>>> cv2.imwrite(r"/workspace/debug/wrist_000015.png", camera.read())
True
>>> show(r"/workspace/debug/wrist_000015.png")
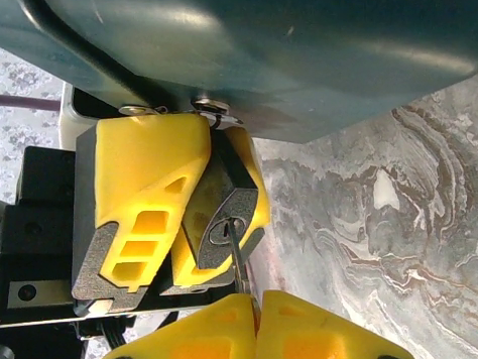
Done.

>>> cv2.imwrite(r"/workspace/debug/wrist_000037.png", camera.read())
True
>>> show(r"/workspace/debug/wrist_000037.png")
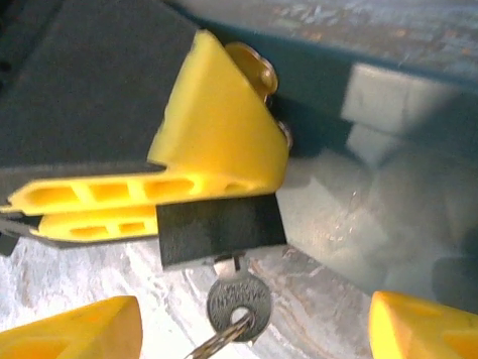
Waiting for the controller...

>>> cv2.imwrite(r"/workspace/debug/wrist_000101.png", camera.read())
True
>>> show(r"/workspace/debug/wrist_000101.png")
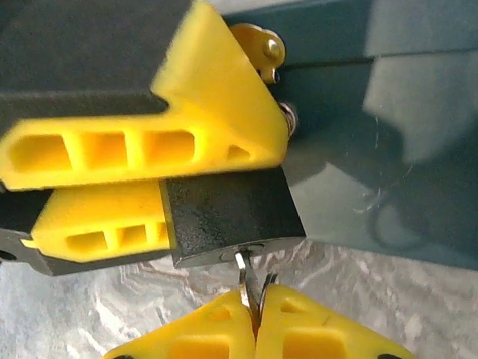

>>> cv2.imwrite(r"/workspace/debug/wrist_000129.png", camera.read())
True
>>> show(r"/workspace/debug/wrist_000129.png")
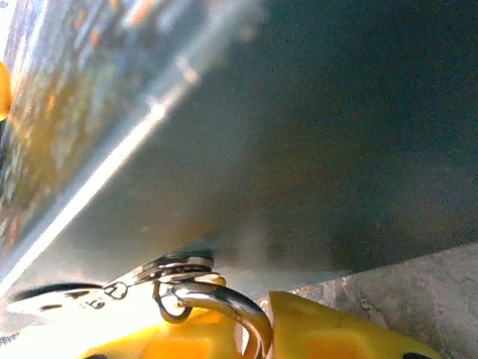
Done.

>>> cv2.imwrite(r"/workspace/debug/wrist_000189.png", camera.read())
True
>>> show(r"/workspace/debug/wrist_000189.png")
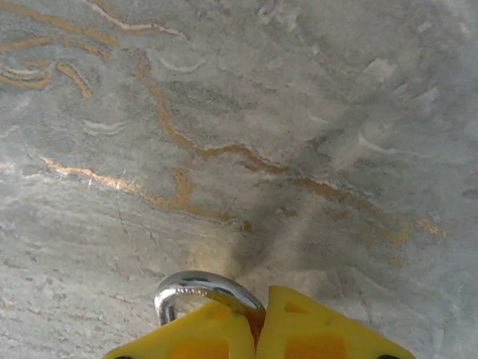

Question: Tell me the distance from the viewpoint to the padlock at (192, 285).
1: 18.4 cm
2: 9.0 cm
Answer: 2: 9.0 cm

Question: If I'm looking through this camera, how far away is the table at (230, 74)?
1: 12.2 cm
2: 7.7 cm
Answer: 2: 7.7 cm

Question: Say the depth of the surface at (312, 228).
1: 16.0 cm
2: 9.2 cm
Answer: 2: 9.2 cm

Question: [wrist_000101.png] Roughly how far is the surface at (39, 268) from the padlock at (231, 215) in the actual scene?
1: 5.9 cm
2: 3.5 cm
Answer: 1: 5.9 cm

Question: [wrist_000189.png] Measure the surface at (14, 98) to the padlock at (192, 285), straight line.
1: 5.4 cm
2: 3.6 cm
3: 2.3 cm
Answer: 1: 5.4 cm

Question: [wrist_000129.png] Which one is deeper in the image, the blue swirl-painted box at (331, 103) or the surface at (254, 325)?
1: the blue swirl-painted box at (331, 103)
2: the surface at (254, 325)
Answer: 2: the surface at (254, 325)

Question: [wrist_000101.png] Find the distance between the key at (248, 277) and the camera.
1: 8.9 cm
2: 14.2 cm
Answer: 1: 8.9 cm

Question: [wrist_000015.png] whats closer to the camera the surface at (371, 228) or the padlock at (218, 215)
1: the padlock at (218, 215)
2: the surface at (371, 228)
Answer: 1: the padlock at (218, 215)

